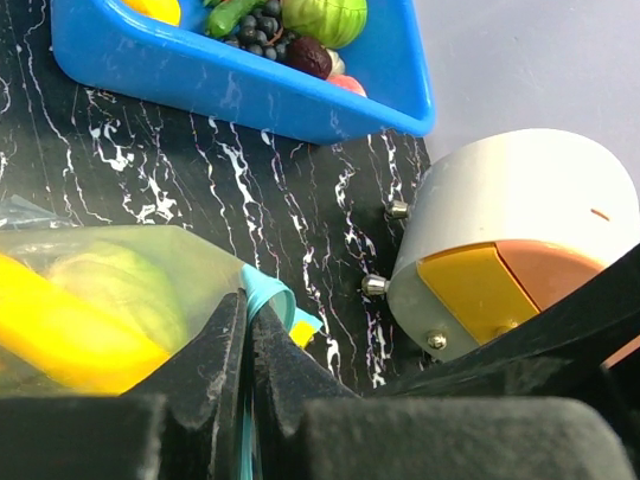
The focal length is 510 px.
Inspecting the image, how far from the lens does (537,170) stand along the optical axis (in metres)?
0.53

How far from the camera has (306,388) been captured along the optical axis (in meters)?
0.08

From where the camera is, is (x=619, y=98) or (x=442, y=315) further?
(x=619, y=98)

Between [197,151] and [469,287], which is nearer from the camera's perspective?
[197,151]

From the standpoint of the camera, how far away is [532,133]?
0.56 metres

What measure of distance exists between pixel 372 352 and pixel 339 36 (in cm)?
35.3

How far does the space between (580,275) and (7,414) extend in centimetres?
50.3

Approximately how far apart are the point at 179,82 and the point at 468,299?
34.3 cm

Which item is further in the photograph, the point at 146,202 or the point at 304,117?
the point at 304,117

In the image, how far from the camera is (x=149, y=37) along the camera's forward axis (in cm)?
30.5

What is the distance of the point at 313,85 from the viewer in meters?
0.41

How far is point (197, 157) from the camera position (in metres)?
0.47

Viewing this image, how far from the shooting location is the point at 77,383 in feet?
0.68

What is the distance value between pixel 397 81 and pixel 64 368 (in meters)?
0.48

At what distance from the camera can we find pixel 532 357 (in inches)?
7.75

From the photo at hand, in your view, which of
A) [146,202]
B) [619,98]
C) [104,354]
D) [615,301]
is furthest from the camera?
[619,98]

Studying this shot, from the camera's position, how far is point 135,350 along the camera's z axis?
220mm

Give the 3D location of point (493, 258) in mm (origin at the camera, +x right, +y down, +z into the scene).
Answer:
(153, 17, 481)

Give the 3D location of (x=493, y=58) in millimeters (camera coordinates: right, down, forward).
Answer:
(249, -264, 780)

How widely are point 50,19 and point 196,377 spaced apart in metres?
0.41

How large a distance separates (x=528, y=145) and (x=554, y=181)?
0.06m

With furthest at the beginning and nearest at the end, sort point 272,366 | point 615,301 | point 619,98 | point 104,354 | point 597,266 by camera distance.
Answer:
point 619,98, point 597,266, point 104,354, point 615,301, point 272,366

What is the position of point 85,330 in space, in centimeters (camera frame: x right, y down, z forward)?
(-10.4, 4.0, 21.6)
